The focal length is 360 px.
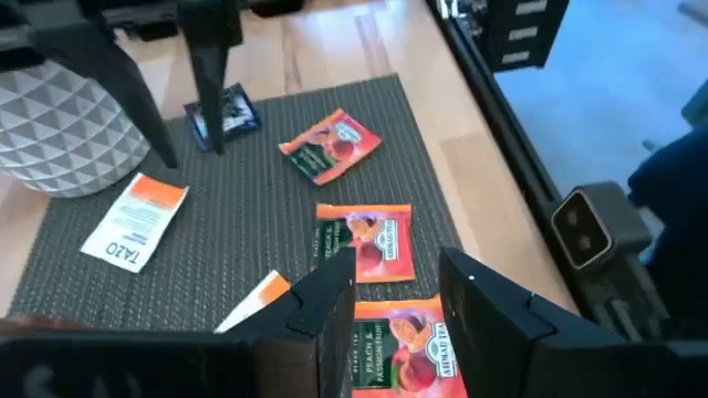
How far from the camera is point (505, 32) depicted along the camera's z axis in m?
0.596

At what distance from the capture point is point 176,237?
0.310 metres

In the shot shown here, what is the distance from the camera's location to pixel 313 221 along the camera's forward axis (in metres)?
0.308

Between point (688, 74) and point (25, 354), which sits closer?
point (25, 354)

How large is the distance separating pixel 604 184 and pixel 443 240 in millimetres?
118

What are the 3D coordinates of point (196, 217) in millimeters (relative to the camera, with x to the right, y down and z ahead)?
(-144, 12, 320)

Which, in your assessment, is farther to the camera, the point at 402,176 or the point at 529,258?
the point at 402,176

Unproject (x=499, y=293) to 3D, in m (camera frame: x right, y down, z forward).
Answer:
(0.030, 0.019, 0.075)

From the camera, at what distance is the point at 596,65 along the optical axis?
63.20 inches

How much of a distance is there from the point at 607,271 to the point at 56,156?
0.433m

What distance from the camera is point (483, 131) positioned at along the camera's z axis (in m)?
0.348

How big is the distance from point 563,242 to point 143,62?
52.2cm

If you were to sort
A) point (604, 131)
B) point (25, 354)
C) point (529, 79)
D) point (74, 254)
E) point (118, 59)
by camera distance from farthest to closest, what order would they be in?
point (529, 79)
point (604, 131)
point (74, 254)
point (118, 59)
point (25, 354)

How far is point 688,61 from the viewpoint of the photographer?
156.9 centimetres

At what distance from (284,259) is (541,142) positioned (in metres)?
1.367

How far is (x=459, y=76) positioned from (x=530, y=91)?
1362mm

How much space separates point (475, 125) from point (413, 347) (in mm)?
221

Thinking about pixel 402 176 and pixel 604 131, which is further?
pixel 604 131

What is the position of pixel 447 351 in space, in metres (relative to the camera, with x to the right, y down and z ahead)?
(0.061, 0.100, 0.242)

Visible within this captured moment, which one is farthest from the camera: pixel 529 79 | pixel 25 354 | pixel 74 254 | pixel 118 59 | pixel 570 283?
pixel 529 79

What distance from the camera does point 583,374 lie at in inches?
1.86

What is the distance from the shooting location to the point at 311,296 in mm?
72

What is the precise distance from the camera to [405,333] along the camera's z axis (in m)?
0.251
